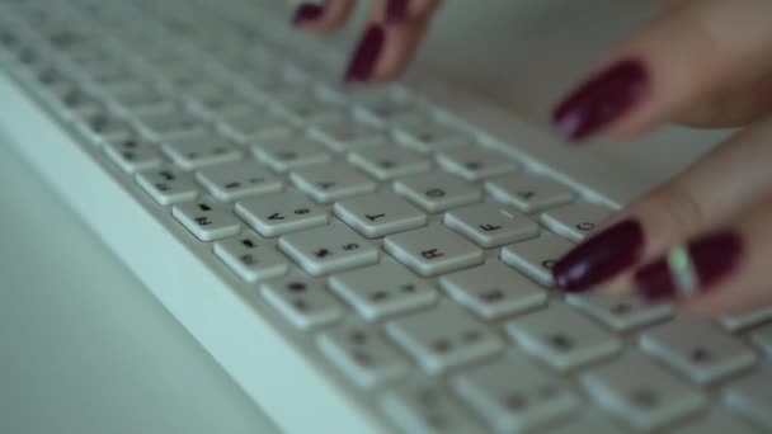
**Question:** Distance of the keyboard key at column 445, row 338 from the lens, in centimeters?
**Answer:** 16.2 cm

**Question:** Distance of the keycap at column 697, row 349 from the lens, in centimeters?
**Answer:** 16.4 cm

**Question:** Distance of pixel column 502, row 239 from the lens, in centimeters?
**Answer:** 19.1 cm

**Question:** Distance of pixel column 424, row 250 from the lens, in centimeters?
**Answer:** 18.5 cm

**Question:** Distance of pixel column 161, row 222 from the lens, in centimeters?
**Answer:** 19.1 cm

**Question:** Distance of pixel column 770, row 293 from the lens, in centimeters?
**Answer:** 16.4 cm

